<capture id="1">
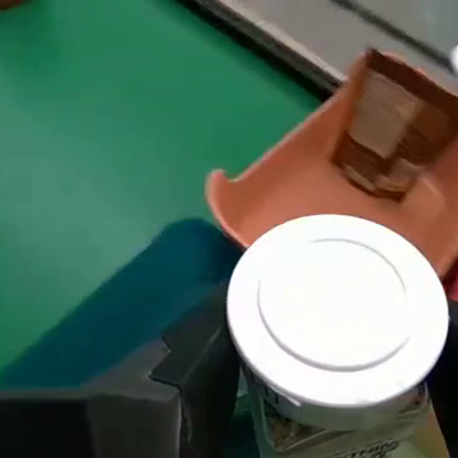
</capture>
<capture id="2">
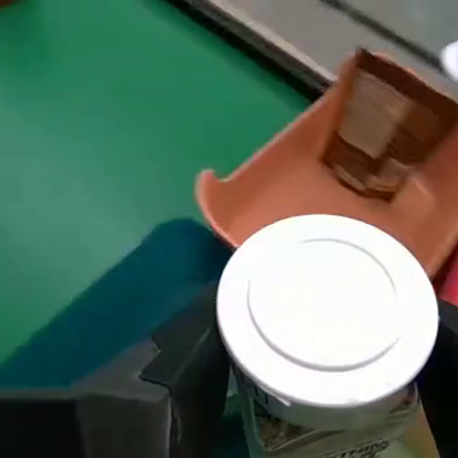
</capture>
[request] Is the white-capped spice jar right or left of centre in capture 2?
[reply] right
